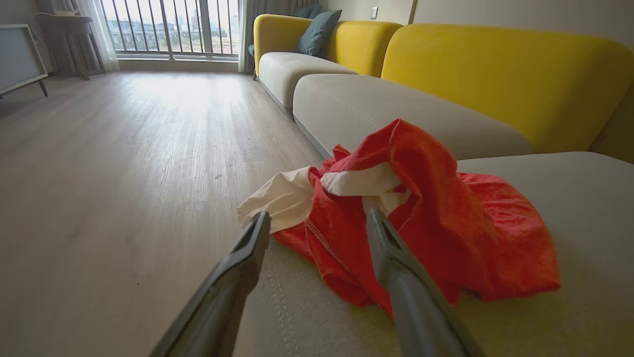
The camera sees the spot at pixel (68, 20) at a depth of 207.0 cm.
